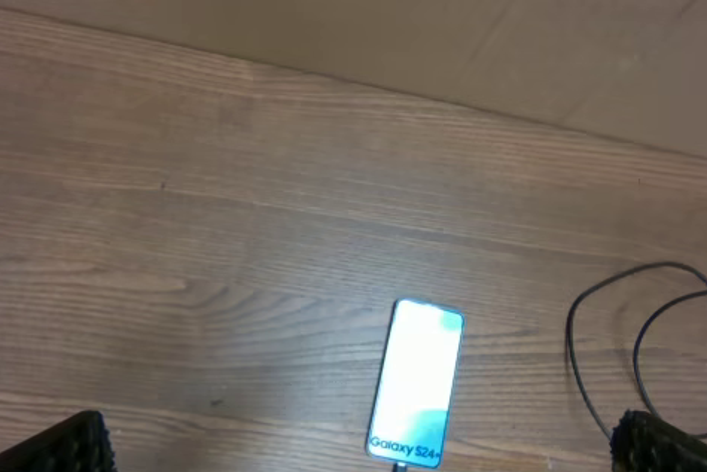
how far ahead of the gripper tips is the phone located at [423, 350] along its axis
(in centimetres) Approx. 34 centimetres
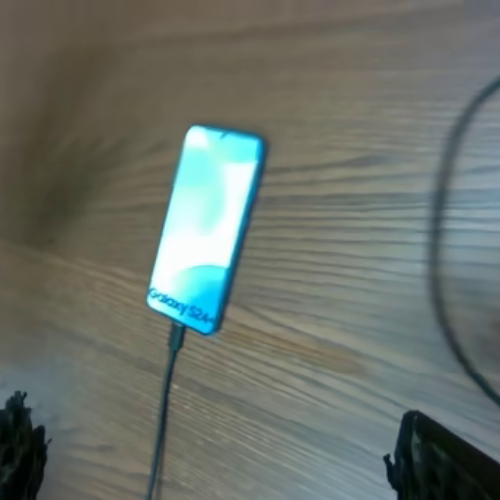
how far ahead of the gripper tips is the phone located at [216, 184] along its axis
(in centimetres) Approx. 29 centimetres
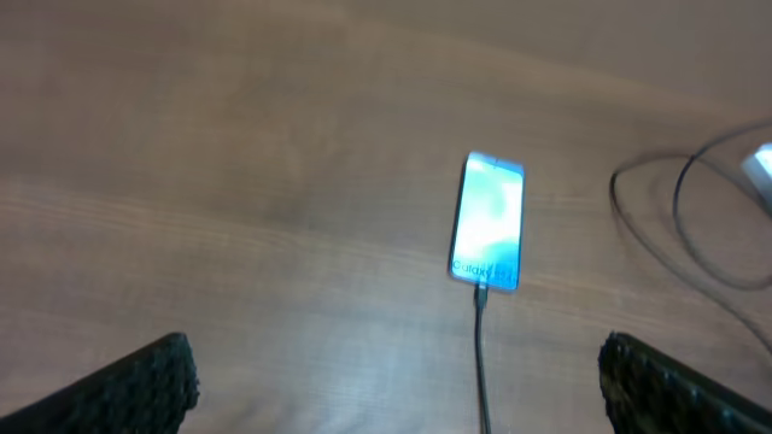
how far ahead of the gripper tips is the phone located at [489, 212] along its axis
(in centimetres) Approx. 33 centimetres
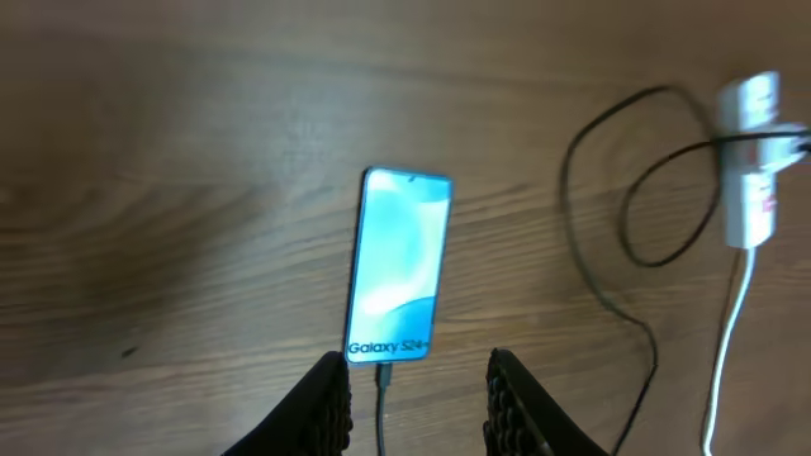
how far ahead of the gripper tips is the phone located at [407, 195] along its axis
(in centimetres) Approx. 23 centimetres
